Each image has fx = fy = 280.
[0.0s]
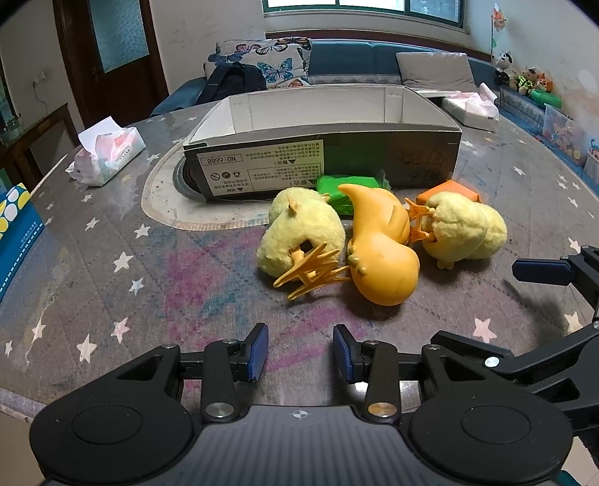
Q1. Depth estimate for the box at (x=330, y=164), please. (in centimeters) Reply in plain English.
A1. I'd estimate 25.4 centimetres.

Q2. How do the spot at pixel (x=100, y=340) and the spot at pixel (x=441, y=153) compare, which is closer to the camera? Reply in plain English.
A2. Looks like the spot at pixel (x=100, y=340).

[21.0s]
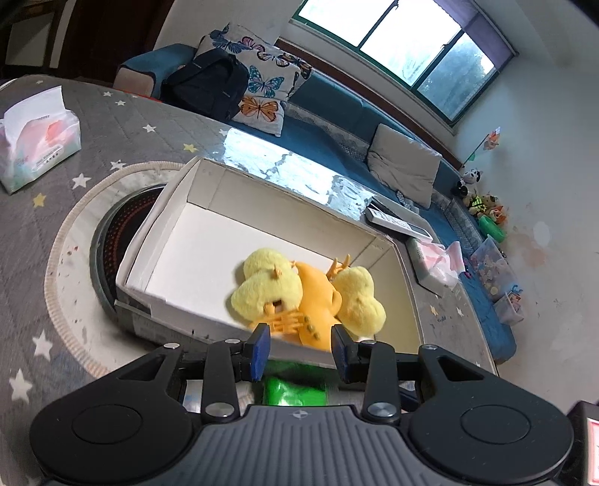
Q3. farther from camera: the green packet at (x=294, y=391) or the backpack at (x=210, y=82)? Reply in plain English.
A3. Farther: the backpack

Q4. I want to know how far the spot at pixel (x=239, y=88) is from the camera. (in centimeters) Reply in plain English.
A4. Close to 113.6 centimetres.

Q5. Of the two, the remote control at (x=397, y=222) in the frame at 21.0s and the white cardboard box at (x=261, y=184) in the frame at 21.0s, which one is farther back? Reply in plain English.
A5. The remote control sits farther back.

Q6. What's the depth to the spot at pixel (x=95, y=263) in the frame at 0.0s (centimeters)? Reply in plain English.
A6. Maybe 24.0 centimetres.

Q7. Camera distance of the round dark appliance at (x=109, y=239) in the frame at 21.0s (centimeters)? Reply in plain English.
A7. About 23.5 centimetres.

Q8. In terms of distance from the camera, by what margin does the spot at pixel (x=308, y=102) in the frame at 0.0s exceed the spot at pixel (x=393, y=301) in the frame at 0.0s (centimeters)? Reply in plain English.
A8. The gap is 20.4 centimetres.

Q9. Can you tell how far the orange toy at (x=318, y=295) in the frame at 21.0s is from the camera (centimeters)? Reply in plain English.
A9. Around 27.3 centimetres.

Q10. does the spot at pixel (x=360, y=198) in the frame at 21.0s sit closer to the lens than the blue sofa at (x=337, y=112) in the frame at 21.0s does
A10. yep

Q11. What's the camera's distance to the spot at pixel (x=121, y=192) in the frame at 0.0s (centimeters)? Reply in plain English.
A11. About 32.8 centimetres from the camera.

